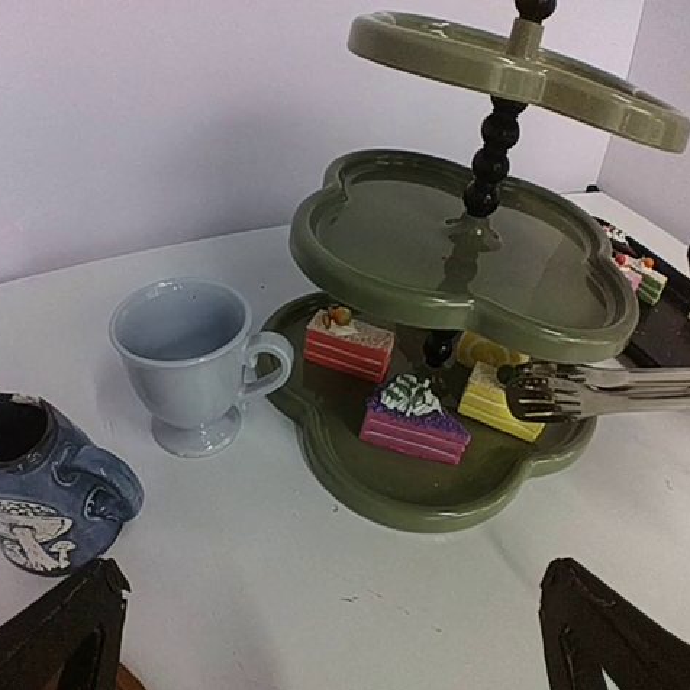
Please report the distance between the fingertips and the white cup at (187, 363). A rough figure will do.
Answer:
Around 7 inches
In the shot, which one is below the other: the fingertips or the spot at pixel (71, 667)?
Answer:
The spot at pixel (71, 667)
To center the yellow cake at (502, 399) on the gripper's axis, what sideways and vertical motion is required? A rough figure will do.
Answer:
Right by 5 inches; down by 4 inches
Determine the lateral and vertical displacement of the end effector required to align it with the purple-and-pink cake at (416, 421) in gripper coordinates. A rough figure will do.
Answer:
Right by 2 inches; down by 4 inches
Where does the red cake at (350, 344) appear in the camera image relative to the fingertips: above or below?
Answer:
Above
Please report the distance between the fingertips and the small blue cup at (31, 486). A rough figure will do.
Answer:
Around 8 inches
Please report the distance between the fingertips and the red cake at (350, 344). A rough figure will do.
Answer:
Around 11 inches
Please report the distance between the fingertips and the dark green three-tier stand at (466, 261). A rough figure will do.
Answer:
Around 9 inches
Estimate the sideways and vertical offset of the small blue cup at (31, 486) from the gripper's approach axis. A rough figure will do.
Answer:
Left by 6 inches; down by 3 inches
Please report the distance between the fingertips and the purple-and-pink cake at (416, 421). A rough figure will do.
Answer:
Around 9 inches
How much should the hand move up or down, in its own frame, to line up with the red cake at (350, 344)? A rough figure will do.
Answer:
Down by 3 inches
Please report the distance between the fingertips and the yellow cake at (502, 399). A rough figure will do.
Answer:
Around 11 inches
